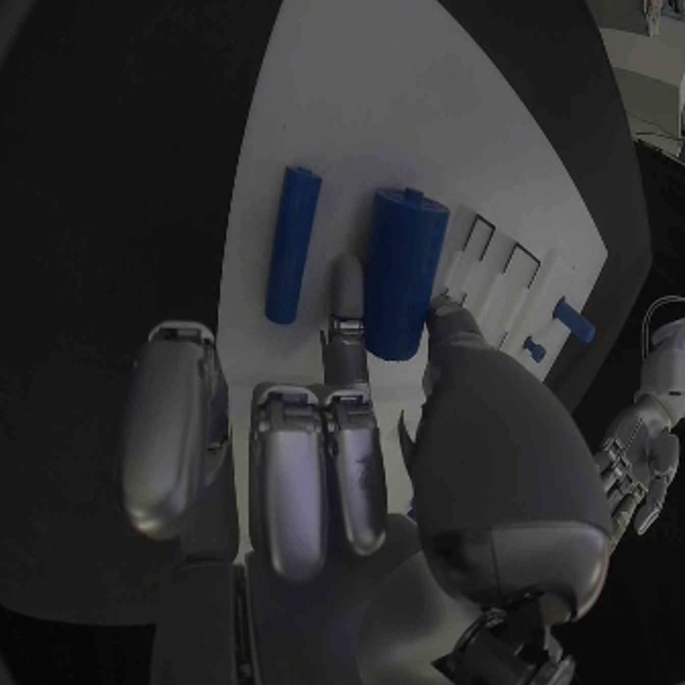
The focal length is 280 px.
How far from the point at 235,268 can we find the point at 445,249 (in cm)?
10.6

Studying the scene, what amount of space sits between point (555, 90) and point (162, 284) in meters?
0.240

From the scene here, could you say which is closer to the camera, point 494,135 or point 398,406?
point 494,135

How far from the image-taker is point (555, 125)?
0.129 meters

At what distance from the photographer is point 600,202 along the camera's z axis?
186 mm

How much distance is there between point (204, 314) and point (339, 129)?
3.26 inches

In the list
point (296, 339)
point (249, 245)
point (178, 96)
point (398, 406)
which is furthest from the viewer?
point (398, 406)

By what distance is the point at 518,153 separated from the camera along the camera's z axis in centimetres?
12.9

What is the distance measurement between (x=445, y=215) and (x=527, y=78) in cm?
10.3

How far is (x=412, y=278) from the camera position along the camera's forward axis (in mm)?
112

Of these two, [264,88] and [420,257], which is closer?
[264,88]

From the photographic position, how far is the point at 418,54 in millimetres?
89

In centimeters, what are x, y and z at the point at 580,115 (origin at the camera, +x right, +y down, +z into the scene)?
(17.4, -14.6, 13.1)

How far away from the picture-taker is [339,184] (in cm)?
10.8

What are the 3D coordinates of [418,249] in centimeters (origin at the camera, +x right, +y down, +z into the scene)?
(3.0, -3.0, 10.6)

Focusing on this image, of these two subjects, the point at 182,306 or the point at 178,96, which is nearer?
the point at 178,96

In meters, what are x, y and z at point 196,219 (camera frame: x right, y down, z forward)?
(-0.057, -0.038, 0.096)

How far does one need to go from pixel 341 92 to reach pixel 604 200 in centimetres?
29.3

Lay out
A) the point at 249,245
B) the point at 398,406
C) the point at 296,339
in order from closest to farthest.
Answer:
the point at 249,245, the point at 296,339, the point at 398,406

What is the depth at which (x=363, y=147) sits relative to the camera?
104 millimetres

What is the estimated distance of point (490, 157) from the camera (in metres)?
0.124

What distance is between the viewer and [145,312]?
10.3cm

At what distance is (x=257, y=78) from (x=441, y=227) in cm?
8.4
